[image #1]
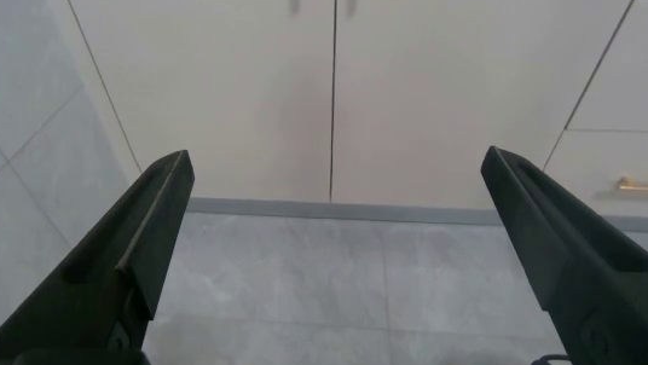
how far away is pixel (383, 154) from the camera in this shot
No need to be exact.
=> approximately 782 mm
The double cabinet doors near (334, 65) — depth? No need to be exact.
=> approximately 651 mm
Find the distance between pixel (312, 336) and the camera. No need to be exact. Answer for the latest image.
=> approximately 786 mm
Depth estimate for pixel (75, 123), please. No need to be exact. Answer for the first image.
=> approximately 664 mm
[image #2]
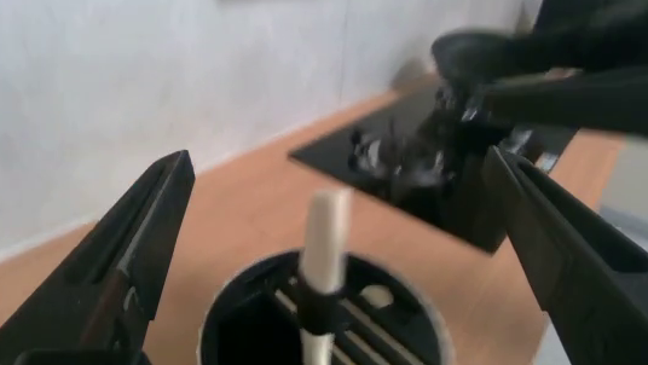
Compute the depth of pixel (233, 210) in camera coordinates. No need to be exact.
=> approximately 656 mm
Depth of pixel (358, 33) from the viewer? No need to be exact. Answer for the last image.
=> approximately 940 mm
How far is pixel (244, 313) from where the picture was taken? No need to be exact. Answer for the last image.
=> approximately 240 mm
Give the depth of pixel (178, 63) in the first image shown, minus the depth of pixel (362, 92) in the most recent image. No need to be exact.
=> -412 mm
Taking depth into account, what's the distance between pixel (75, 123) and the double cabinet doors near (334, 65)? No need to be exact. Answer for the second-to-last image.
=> approximately 460 mm
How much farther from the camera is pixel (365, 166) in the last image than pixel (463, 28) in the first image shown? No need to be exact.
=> 209 mm
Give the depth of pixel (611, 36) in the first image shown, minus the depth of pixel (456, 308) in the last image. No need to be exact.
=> 82 mm
